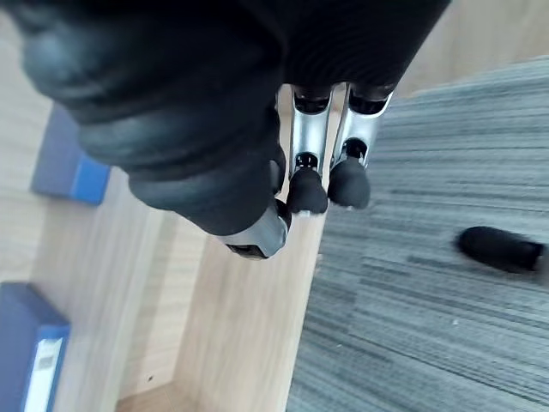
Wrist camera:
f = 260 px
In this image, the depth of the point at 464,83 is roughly 57.8 centimeters.
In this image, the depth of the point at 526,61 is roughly 48.6 centimeters.
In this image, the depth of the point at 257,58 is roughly 5.2 centimeters.
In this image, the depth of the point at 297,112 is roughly 11.4 centimeters.
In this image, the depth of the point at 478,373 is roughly 46.4 centimeters.
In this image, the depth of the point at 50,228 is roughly 46.9 centimeters.
